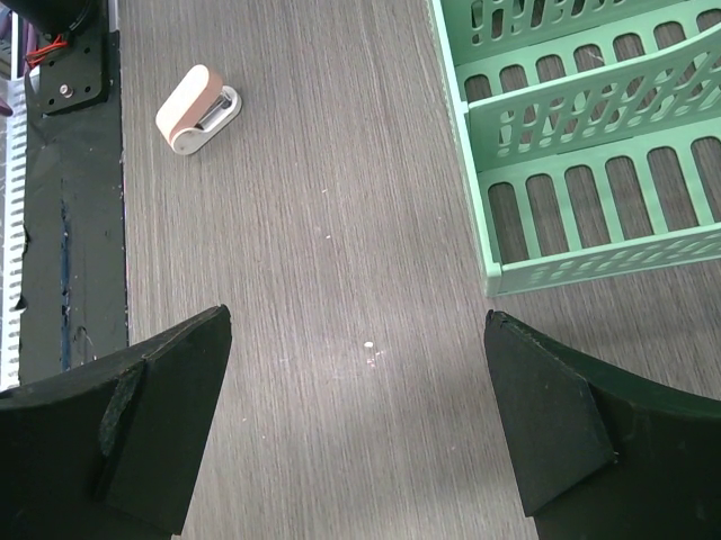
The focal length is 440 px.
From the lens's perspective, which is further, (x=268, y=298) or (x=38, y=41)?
(x=38, y=41)

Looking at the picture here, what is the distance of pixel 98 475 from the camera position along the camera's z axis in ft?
0.25

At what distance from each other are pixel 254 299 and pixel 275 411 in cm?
7.9

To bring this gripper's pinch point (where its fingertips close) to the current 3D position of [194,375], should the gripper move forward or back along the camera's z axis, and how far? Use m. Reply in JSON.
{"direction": "back", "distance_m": 0.030}

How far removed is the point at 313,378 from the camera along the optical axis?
29.7 cm

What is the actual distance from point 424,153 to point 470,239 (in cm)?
6.9

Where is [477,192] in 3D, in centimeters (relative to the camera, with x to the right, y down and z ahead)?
(5.2, -3.5, 20.0)

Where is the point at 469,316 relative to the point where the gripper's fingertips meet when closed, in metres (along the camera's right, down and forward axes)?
(0.070, 0.012, 0.129)

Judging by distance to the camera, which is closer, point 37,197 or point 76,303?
point 76,303

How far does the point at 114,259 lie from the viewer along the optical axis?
358 millimetres

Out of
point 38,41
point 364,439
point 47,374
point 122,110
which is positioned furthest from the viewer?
point 38,41

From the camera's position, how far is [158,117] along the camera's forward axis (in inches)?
13.07

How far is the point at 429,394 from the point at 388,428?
3.4 cm

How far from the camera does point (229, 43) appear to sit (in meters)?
0.37

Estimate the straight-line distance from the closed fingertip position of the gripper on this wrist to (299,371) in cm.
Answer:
16.5

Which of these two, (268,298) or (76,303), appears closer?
(268,298)

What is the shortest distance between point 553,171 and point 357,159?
131mm

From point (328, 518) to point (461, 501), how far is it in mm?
85

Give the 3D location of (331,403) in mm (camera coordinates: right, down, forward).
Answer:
(-20, 89, 291)

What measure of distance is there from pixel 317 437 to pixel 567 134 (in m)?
0.25

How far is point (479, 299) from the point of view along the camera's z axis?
10.94 inches

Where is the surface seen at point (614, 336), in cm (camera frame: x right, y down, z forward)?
(14.7, 3.9, 25.4)

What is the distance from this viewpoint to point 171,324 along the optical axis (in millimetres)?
333

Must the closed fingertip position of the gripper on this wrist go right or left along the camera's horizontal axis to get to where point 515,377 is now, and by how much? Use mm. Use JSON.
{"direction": "right", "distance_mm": 44}

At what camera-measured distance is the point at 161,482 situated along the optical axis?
3.98 inches

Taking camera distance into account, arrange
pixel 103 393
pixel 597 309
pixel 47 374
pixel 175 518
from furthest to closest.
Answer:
1. pixel 47 374
2. pixel 597 309
3. pixel 175 518
4. pixel 103 393

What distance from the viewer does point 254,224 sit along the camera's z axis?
0.33m
